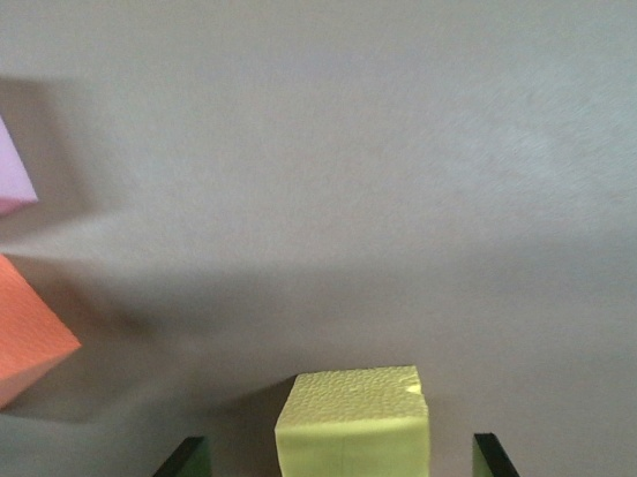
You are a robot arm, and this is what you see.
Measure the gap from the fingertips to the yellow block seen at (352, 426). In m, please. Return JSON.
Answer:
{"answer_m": 0.006}
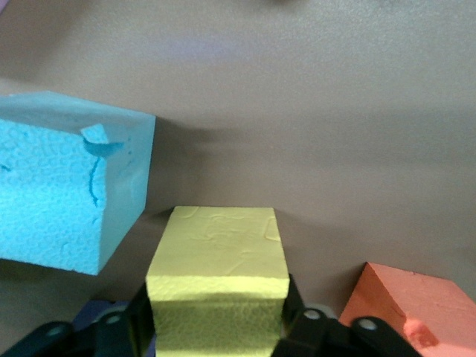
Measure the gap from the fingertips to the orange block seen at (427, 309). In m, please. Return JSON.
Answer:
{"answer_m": 0.114}
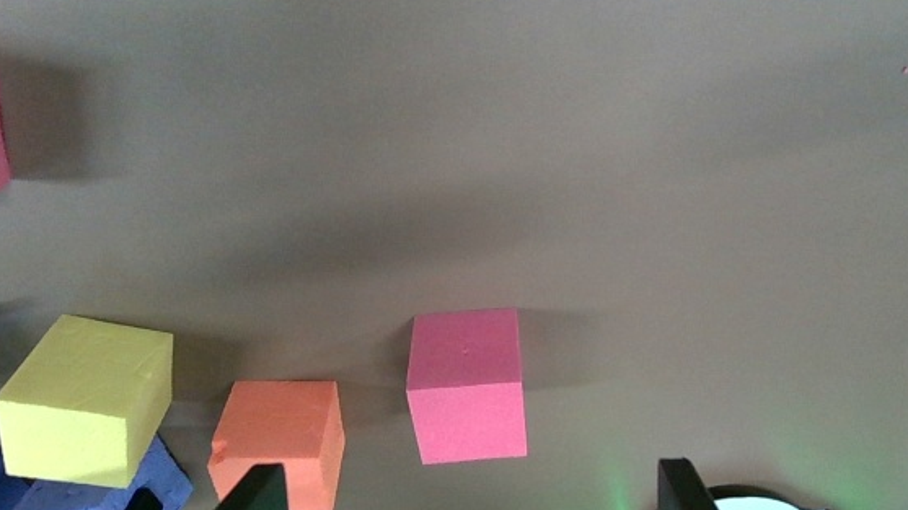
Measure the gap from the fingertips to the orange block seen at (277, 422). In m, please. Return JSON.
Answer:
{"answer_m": 0.242}
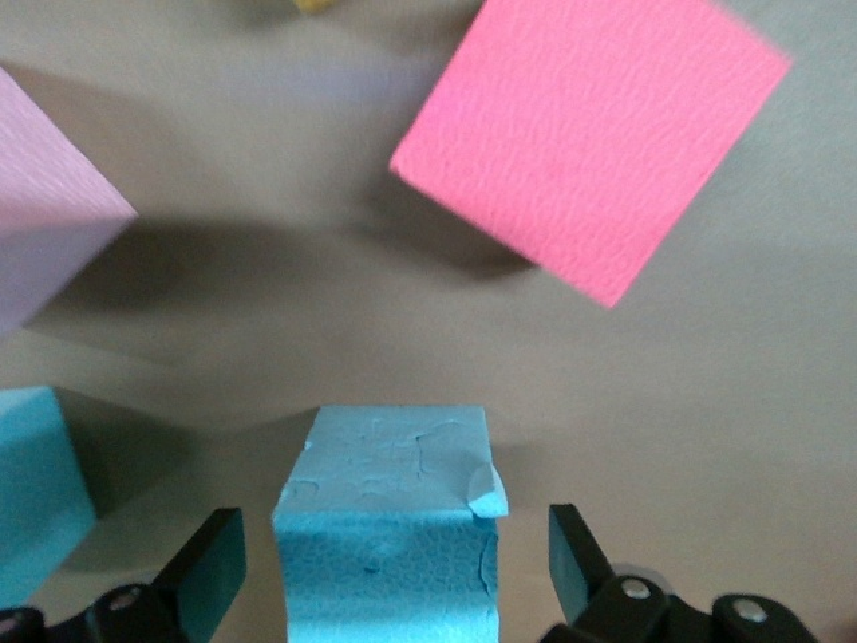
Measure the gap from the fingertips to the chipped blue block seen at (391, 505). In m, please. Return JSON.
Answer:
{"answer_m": 0.037}
